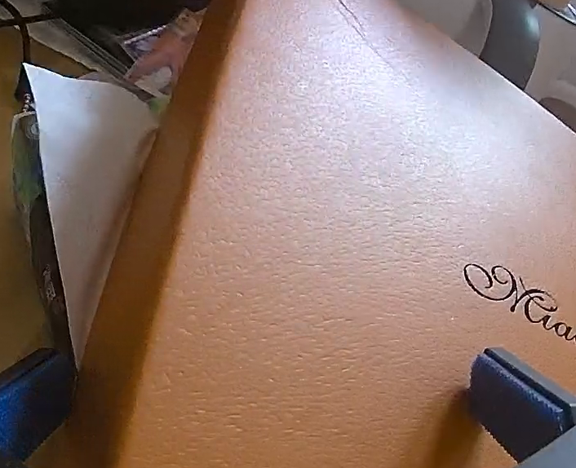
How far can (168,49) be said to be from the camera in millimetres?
309

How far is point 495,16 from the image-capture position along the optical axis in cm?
29.9

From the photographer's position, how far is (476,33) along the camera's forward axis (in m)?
0.32

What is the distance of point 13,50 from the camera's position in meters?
0.29

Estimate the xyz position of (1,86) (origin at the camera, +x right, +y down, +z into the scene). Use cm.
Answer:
(-13.8, -7.1, 26.6)

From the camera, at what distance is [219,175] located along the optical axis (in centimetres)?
12.9

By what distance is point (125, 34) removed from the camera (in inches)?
12.10

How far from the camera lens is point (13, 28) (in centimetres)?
30.3

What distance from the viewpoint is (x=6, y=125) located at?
24.7 centimetres

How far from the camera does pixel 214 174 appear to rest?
0.422 ft
